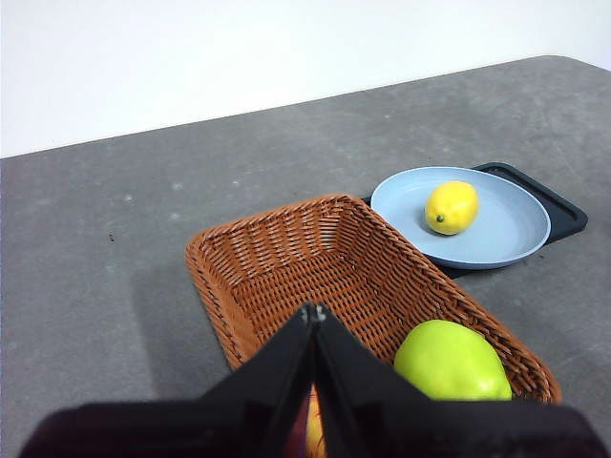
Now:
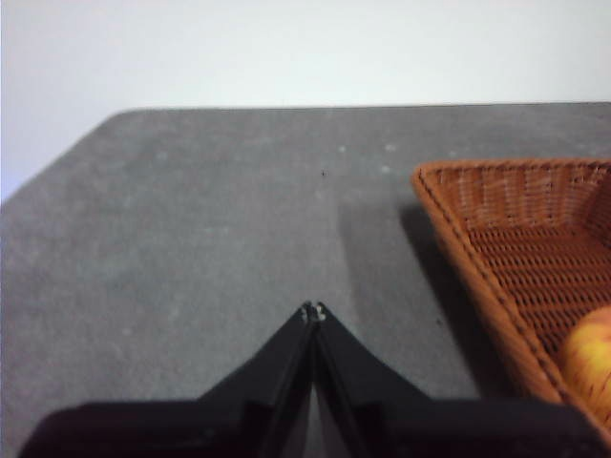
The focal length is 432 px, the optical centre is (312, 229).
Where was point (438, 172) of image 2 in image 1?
[211, 240]
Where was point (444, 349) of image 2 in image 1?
hidden
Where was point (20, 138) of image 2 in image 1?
out of view
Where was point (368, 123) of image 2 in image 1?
[152, 156]
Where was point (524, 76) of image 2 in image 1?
[290, 80]
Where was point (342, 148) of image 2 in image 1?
[128, 197]
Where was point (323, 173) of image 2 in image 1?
[111, 237]
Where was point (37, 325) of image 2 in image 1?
out of view
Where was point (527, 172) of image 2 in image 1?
[285, 219]
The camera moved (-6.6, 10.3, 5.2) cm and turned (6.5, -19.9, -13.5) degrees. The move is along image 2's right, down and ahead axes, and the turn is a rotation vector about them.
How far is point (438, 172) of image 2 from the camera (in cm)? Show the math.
In image 1: (211, 240)
Lens distortion: small
Without the rotation = (211, 240) rotated by (-6.5, 19.9, 13.5) degrees = (356, 283)
Shift in y = 283 − 172 = 111 px
Pixels from centre = 283 − 229 = 54 px
Depth = (focal length × move down − pixels from centre × move ahead) / shift = (432 × 10.3 − 54 × 5.2) / 111 = (4449.6 − 280.8) / 111 = 4168.8 / 111 = 37.6 cm
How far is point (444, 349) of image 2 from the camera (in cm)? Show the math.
In image 1: hidden, so can't triangulate
Estimated depth ≈ 28.1 cm
